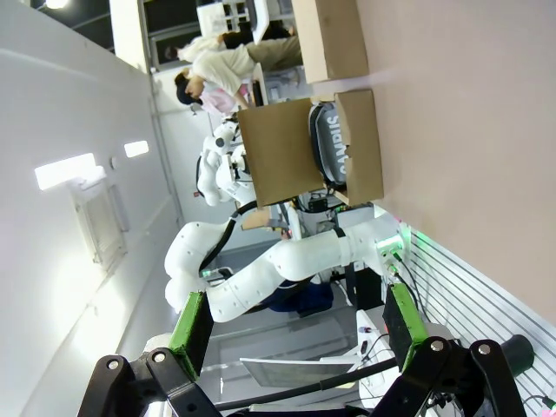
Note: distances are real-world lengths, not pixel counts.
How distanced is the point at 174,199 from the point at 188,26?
3.30m

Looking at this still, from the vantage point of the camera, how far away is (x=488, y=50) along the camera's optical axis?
10.84 inches

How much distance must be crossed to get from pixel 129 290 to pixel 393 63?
325.8cm

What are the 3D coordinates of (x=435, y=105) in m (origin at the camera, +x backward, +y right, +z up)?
(-0.416, 0.236, 0.162)

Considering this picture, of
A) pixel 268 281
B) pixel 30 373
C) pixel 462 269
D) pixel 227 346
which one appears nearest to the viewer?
pixel 462 269

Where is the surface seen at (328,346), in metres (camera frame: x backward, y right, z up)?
(-3.772, 0.644, -1.685)

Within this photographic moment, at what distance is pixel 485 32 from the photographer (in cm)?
26.8

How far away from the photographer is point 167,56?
5.33 meters

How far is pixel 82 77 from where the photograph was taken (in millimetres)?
2678

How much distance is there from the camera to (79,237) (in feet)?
7.52

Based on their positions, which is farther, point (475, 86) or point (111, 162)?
point (111, 162)

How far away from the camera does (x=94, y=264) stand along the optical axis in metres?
2.44

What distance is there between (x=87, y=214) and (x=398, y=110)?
107.70 inches

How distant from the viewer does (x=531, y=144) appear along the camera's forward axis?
257mm

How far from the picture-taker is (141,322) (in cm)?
306.9

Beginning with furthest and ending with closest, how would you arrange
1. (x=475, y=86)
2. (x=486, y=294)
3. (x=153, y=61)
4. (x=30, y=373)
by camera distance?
(x=153, y=61) > (x=30, y=373) > (x=486, y=294) > (x=475, y=86)

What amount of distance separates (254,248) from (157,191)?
1.90m

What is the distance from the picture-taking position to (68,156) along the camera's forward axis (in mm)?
2308

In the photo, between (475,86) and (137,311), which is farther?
(137,311)

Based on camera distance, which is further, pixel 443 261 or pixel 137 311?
pixel 137 311

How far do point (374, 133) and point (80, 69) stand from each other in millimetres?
3343

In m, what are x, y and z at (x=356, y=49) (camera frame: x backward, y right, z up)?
(-0.569, 0.159, 0.334)

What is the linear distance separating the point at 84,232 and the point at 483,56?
2.86m
